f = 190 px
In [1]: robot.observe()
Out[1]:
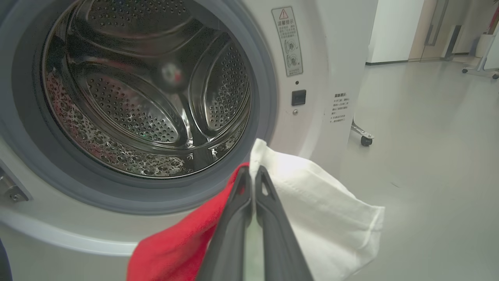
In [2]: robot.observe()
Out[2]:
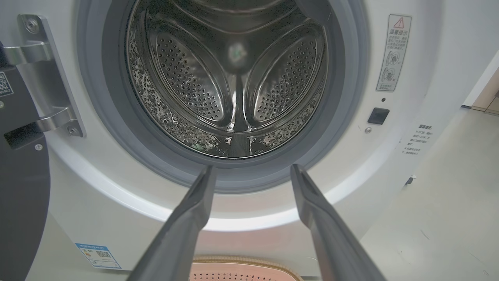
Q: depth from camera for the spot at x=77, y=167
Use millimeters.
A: Around 270 millimeters.
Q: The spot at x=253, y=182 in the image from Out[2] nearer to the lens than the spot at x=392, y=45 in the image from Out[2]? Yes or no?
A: No.
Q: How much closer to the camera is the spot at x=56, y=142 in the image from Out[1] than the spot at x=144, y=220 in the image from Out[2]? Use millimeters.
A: 90 millimeters.
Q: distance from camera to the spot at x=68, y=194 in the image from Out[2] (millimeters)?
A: Around 303 millimeters.
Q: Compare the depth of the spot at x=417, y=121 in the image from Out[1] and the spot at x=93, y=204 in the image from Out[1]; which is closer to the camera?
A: The spot at x=93, y=204 in the image from Out[1].
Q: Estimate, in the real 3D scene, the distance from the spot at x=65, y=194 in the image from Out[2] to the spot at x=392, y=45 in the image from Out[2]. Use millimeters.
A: Around 509 millimeters.
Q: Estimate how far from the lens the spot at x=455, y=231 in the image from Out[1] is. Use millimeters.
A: Around 596 millimeters.
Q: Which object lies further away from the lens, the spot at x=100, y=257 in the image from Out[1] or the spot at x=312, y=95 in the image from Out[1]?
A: The spot at x=100, y=257 in the image from Out[1].
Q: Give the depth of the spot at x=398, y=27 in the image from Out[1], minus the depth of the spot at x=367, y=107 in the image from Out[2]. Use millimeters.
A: 2299 millimeters.
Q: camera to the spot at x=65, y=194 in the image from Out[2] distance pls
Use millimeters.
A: Around 304 millimeters.
